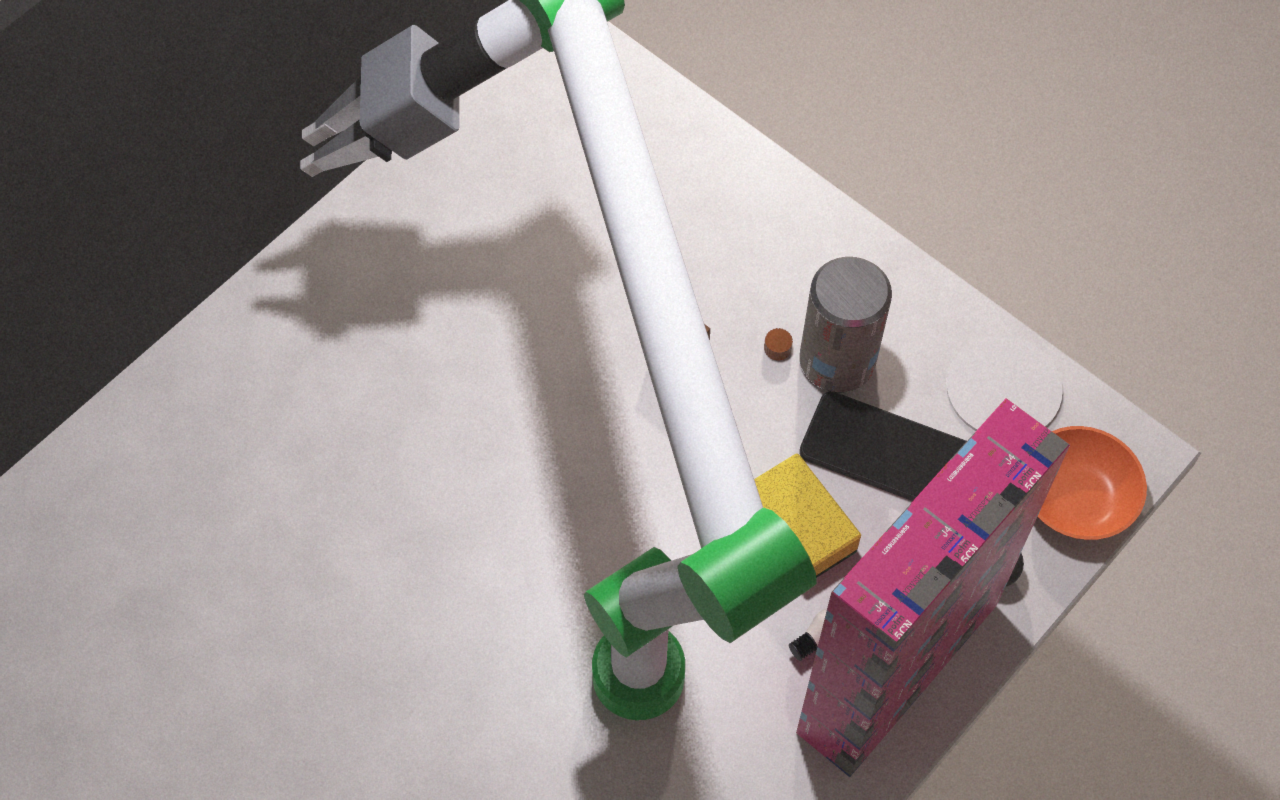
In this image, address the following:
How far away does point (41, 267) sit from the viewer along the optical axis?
1.52m

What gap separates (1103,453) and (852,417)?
0.690ft

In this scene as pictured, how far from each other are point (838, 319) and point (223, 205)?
522mm

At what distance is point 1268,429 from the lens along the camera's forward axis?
2496 mm

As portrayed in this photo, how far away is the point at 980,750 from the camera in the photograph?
230.4cm

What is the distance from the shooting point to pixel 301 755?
155.3cm

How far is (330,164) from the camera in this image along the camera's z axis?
1.56m

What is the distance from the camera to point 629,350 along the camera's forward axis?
1.72 m

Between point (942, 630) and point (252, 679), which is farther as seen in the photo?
point (252, 679)

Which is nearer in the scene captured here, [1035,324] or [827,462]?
[827,462]

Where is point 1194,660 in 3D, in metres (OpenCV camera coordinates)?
(0.656, 0.308, 2.356)

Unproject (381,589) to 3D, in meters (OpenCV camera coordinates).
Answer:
(-0.210, 0.154, 1.617)

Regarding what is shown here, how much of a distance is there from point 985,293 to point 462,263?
3.357 feet

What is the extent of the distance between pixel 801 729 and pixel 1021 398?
0.36 m

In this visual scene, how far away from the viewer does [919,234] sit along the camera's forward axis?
2.62m

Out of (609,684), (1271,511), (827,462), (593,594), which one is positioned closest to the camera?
(593,594)

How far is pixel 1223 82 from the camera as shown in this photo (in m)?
2.74
